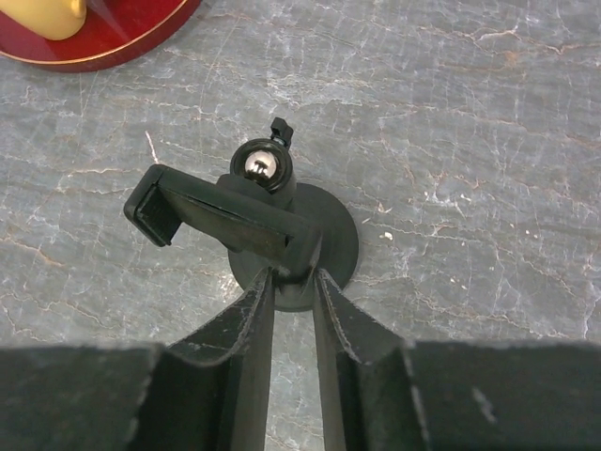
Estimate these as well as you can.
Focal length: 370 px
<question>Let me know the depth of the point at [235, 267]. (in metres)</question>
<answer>0.315 metres.</answer>
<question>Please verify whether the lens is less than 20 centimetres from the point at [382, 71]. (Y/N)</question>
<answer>N.</answer>
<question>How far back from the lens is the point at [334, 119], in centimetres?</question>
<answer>35.0 centimetres.</answer>
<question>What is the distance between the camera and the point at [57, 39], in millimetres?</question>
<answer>396 millimetres.</answer>
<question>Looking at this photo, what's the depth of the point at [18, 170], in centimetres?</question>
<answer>36.7 centimetres.</answer>
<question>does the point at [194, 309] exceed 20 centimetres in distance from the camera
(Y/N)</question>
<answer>Y.</answer>
